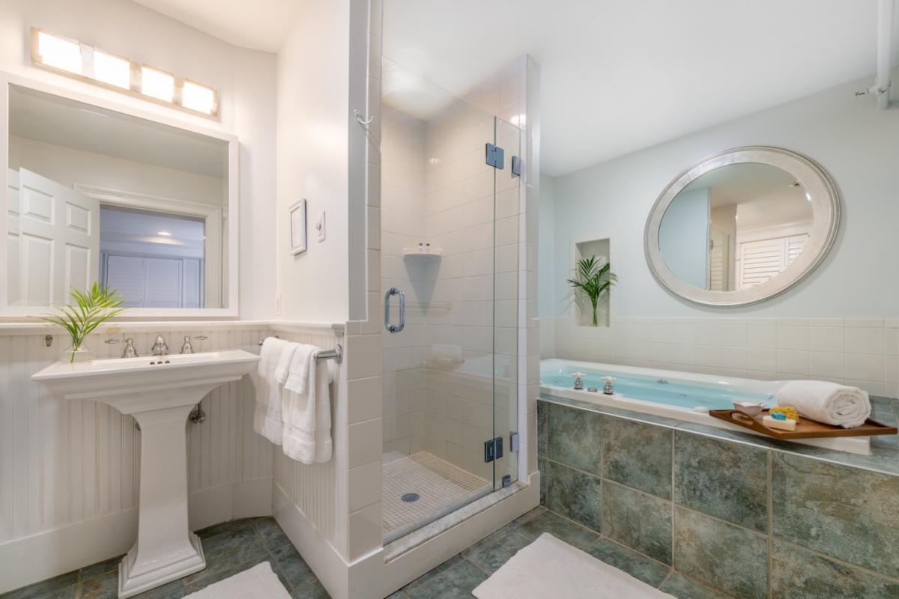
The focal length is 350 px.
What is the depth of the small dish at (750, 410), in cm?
146.2
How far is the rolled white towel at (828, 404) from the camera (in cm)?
133.1
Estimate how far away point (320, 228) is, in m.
1.54
